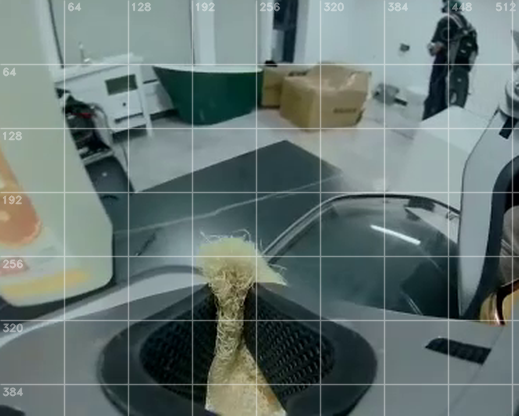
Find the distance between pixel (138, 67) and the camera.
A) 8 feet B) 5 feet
B
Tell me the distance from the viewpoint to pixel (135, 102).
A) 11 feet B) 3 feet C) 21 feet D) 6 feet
D
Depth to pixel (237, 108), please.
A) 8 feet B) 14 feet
A
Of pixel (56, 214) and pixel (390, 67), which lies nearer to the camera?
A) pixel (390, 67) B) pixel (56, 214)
B
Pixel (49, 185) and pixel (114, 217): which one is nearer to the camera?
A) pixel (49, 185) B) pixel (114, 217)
A
